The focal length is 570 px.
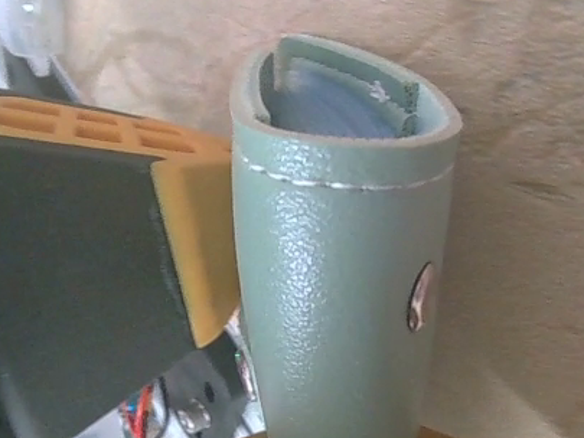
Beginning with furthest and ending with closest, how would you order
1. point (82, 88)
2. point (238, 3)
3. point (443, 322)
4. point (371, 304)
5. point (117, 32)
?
point (82, 88) > point (117, 32) > point (238, 3) > point (443, 322) > point (371, 304)

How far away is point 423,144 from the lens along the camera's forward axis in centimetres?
5.1

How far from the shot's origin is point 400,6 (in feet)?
0.298

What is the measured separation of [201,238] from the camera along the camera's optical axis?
0.098 m

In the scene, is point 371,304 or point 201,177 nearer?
point 371,304

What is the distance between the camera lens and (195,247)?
0.098m

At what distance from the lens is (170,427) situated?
269 mm

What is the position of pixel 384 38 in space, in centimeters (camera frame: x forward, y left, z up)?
(9.6, -1.6, 3.0)

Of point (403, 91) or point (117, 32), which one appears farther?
point (117, 32)

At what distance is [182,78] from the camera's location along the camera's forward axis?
160 mm

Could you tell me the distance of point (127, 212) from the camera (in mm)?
93

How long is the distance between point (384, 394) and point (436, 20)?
0.188 ft

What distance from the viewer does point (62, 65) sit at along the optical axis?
0.801 feet

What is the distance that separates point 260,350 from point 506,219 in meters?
0.046

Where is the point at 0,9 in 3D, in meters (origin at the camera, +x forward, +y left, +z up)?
(0.220, 0.106, 0.076)

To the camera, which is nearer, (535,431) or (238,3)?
(535,431)

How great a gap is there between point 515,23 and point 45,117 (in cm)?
8.4

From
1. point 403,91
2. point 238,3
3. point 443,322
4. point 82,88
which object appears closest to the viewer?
point 403,91

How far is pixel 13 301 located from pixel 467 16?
81 mm

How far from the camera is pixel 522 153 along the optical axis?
8.0cm

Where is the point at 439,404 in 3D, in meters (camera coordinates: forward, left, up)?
(0.112, -0.030, -0.038)

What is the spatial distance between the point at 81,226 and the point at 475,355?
2.77 inches

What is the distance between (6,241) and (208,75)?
0.247ft
